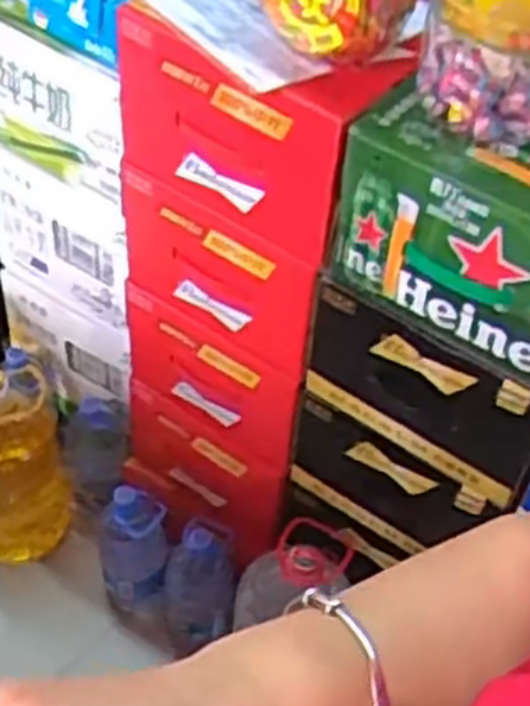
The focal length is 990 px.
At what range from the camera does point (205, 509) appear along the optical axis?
144.5cm

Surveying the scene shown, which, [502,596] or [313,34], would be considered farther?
[313,34]

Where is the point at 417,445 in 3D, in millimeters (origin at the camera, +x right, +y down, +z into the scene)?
(170, 105, 1100)

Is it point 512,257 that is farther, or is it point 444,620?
point 512,257

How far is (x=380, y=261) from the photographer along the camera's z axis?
98.2 cm

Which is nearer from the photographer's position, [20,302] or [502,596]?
[502,596]

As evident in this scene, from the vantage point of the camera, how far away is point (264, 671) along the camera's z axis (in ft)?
1.069

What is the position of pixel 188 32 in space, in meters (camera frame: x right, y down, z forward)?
(-0.073, -0.302, 1.017)

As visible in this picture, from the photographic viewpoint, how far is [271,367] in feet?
3.934

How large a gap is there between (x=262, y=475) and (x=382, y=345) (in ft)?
1.153

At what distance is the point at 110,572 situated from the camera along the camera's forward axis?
1488mm

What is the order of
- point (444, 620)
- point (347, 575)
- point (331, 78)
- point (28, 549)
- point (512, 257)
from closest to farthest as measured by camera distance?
point (444, 620)
point (512, 257)
point (331, 78)
point (347, 575)
point (28, 549)

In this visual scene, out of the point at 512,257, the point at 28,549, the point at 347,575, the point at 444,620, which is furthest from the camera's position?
the point at 28,549

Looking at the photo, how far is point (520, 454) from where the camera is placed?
1008 mm

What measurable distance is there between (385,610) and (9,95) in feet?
3.693

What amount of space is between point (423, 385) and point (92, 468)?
69.0 centimetres

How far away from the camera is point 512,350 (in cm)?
93.3

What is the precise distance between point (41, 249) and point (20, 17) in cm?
31.0

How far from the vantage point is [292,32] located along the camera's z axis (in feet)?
3.140

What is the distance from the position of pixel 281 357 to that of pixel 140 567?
0.491 metres

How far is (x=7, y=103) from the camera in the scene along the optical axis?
136.8 centimetres

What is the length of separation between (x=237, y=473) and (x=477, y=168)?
602 mm

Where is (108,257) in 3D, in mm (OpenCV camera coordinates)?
(-216, -126, 1401)
